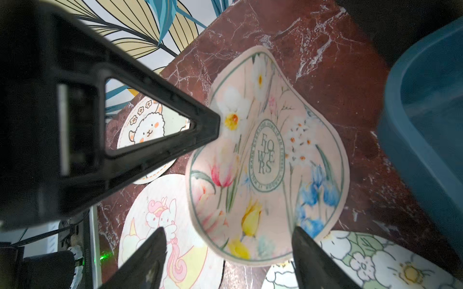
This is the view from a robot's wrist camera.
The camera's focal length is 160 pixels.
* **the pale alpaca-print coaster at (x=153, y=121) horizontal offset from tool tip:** left 14cm
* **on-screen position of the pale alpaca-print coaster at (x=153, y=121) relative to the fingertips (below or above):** above
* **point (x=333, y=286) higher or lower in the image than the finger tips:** lower
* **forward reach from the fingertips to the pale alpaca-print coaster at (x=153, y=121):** 23cm
